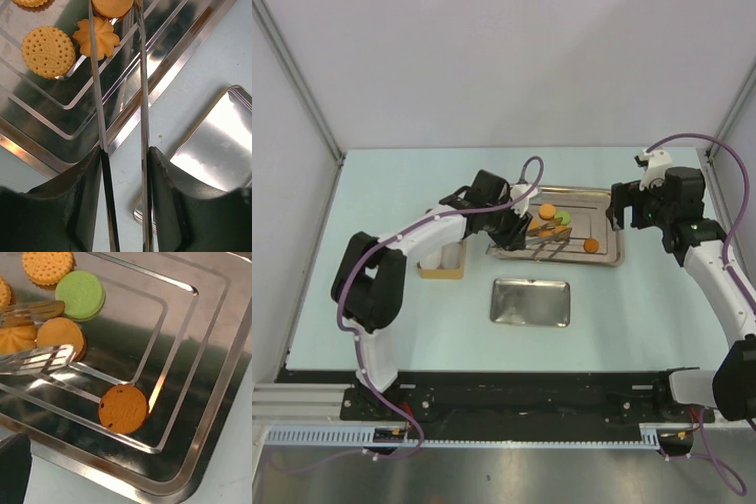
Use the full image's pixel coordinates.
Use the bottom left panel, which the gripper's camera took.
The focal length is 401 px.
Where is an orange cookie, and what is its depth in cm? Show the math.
Pixel: (61, 337)
Edges: (39, 328), (86, 344)
Size in the image = sqrt((86 - 39)**2 + (344 - 328)**2) = 50 px
Real size ~ 4.6 cm
Distance from the camera = focal length * real size / size in the image = 401 * 4.6 / 50 = 36.9 cm
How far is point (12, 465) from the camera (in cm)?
13.1
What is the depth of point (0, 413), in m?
0.358
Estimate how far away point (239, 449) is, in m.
0.340
